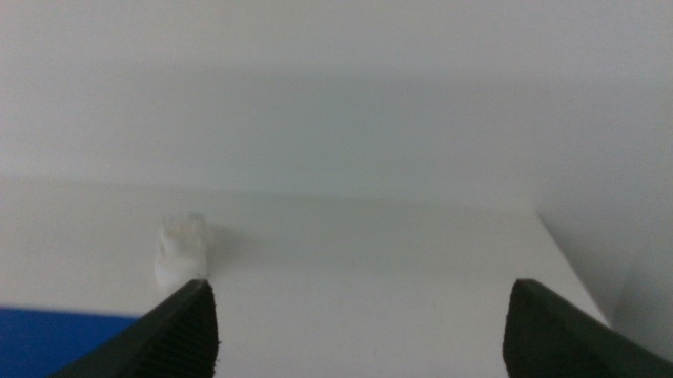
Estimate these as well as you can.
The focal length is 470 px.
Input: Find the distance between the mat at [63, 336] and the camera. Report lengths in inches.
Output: Roughly 15.3 inches.
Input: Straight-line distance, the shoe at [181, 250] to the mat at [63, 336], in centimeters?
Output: Estimated: 12.3 centimeters.
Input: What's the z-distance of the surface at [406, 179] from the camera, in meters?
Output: Close to 0.651 meters.
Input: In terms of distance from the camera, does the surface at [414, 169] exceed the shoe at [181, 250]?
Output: yep
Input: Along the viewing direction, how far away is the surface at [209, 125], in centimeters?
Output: Depth: 64.8 centimeters.
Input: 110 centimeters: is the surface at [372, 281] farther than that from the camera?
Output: nope
